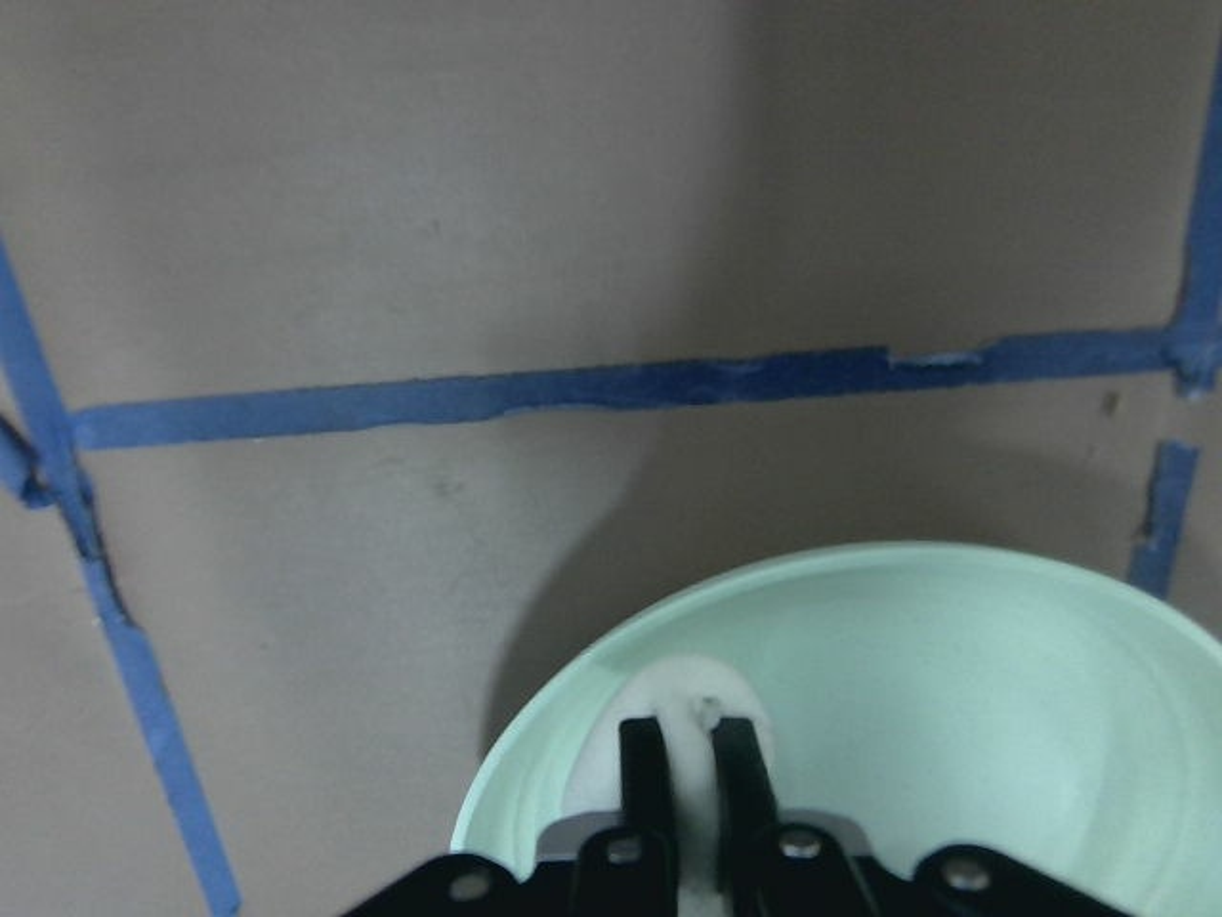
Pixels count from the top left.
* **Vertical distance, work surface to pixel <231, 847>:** 0cm.
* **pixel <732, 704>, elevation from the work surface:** 5cm.
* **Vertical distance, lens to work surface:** 17cm.
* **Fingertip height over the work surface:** 5cm.
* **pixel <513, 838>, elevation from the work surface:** 2cm.
